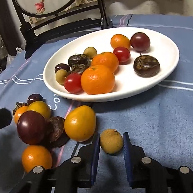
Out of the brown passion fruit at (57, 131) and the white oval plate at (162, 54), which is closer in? The brown passion fruit.
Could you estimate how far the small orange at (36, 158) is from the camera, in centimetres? 10.8 centimetres.
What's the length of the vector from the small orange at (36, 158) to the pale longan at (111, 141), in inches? 3.2 inches.
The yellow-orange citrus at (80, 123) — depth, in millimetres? 127 millimetres.
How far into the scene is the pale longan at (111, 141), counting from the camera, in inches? 4.4 inches.
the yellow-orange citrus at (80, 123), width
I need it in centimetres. 3.6 centimetres.
